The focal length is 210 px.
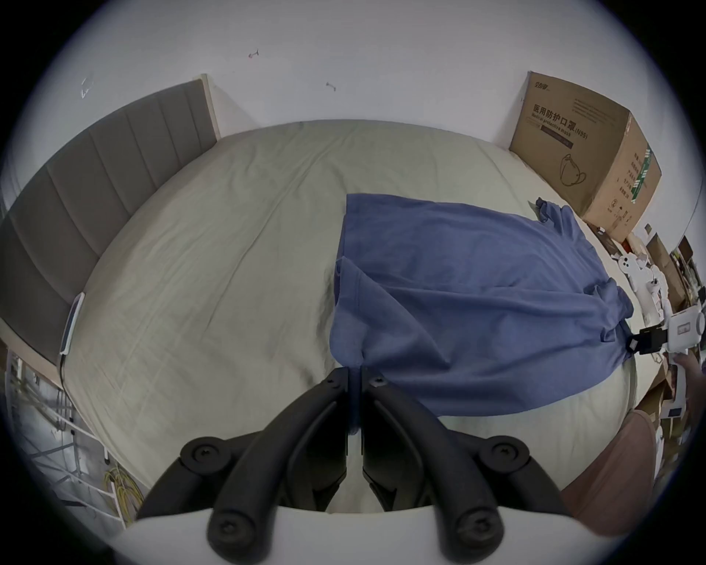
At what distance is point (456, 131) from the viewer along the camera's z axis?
75.1 cm

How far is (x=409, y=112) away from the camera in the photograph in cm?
71.1

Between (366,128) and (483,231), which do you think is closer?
(483,231)

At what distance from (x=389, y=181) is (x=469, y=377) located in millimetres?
353

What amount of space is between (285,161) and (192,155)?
57.6 centimetres

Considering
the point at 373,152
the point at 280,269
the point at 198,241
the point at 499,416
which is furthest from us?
the point at 373,152

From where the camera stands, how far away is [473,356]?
169 millimetres

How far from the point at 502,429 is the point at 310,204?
1.279ft

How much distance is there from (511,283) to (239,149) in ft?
2.71

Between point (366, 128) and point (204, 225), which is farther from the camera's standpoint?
point (366, 128)

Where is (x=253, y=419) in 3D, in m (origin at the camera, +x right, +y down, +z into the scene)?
(-0.088, 0.120, 0.146)

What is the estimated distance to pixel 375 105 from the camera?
701 millimetres

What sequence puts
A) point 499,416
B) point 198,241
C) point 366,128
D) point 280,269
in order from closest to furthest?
point 499,416 → point 280,269 → point 198,241 → point 366,128

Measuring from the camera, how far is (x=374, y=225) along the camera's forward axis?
0.916 ft

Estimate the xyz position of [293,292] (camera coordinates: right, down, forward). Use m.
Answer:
(-0.065, 0.010, 0.222)

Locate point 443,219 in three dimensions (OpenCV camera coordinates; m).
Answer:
(0.137, -0.097, 0.289)

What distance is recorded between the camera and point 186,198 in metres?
0.37

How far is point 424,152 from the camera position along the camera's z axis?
492 millimetres

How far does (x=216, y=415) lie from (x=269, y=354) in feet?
0.28

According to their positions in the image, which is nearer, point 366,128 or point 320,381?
point 320,381

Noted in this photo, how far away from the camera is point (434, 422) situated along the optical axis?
5.8 centimetres

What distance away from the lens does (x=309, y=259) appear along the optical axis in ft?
0.82

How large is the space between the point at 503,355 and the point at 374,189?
31.9 centimetres
